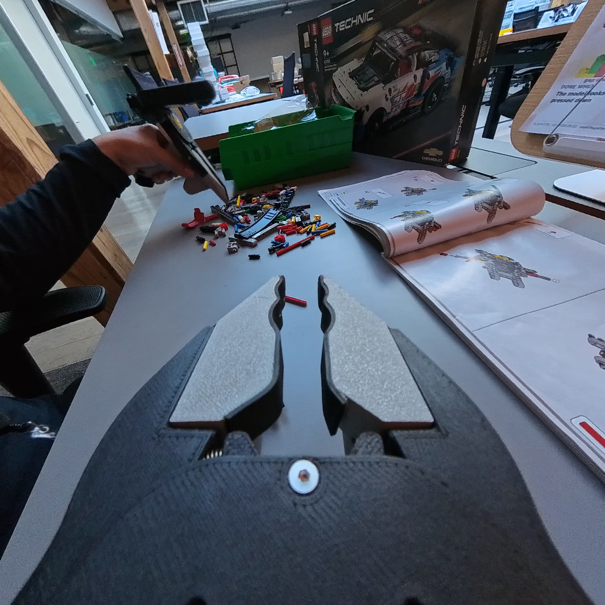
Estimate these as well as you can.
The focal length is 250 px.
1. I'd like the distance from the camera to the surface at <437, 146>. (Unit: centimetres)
48.2 cm
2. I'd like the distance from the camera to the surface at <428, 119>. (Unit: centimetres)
47.5 cm
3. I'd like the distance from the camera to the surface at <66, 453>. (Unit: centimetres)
18.7 cm
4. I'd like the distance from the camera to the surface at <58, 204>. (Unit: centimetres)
35.2 cm
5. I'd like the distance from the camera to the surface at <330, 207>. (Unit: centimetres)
43.7 cm
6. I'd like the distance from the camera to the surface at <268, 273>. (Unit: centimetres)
31.8 cm
